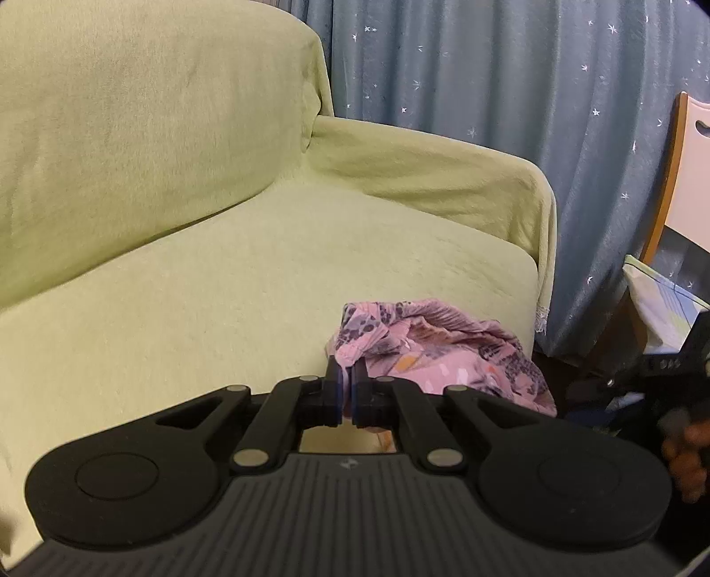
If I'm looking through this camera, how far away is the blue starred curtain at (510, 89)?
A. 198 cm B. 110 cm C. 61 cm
C
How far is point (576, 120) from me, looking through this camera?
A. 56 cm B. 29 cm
A
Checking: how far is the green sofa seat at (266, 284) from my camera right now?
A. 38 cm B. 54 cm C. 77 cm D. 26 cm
A
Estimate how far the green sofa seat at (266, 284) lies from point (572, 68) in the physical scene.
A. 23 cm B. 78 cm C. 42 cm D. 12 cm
B
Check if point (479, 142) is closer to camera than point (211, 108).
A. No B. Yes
A
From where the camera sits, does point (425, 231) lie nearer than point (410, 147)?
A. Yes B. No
A
